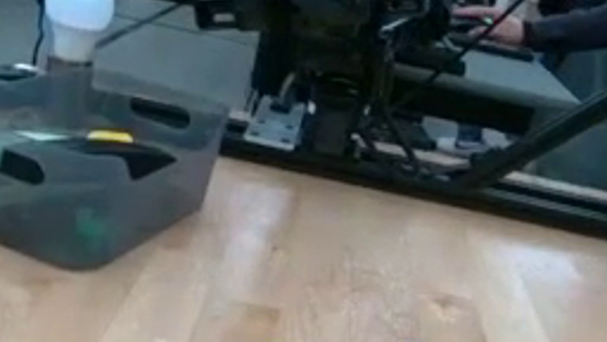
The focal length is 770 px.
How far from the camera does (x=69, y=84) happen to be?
640 millimetres

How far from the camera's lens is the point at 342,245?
607mm

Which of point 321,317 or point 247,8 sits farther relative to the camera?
point 247,8

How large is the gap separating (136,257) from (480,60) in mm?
818

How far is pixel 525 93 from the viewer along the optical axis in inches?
41.36

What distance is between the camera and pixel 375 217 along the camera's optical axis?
68.0 centimetres

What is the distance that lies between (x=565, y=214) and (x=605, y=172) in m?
0.57

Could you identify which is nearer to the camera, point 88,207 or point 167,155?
point 88,207

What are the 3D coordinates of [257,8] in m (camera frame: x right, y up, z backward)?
(-0.035, 0.119, -0.582)

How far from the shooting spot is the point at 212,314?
46.5 centimetres

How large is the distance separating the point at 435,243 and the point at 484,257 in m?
0.04

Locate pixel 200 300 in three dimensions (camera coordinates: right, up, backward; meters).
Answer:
(-0.066, -0.082, -0.478)

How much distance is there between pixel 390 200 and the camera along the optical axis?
28.67 inches

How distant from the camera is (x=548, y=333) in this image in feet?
1.76

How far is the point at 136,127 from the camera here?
0.65 meters

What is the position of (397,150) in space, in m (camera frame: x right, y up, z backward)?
(0.097, 0.020, -0.815)

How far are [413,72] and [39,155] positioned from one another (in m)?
0.65

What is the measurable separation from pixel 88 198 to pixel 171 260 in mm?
85

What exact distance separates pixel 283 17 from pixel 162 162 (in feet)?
0.49

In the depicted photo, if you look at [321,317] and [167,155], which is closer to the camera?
[321,317]

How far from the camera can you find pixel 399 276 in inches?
22.68
